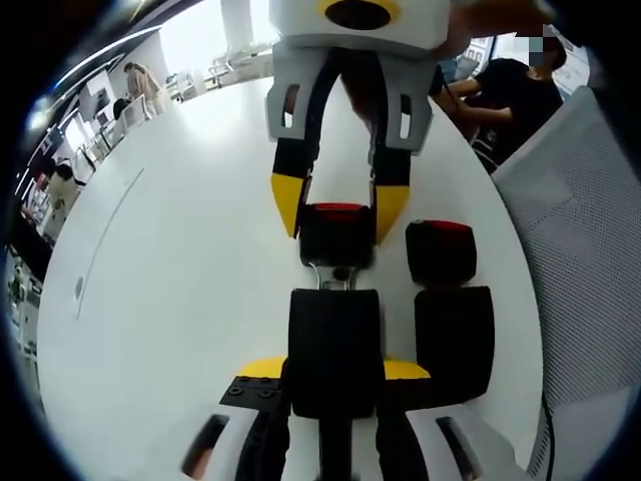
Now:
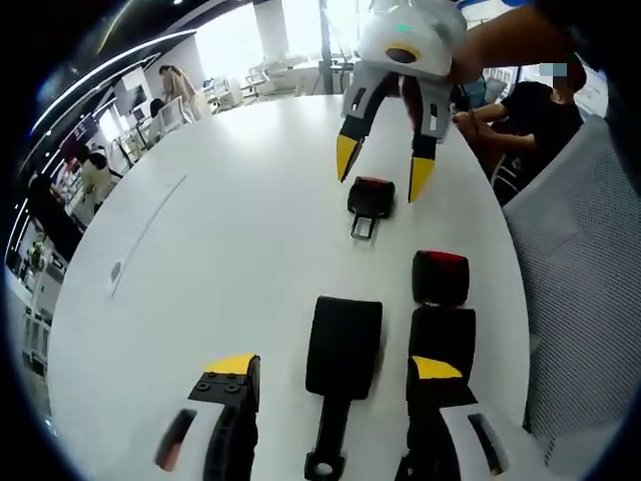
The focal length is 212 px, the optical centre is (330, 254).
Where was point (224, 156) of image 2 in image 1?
[181, 144]
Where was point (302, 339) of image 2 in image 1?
[281, 344]
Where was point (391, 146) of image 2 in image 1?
hidden
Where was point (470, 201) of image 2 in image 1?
[456, 168]
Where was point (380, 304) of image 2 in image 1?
[374, 292]
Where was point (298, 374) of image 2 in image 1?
hidden
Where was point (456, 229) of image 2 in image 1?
[446, 197]
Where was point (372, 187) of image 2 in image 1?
moved
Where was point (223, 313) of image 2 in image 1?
[185, 321]
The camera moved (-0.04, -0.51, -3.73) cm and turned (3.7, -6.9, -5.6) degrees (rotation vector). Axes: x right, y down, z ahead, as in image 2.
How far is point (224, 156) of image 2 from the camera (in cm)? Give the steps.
In image 1: (181, 144)
Lens distortion: too large to triangulate
Depth by eye ≈ 33.4 cm
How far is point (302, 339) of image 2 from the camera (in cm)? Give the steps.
In image 1: (281, 344)
Lens distortion: too large to triangulate
Depth by eye ≈ 16.2 cm
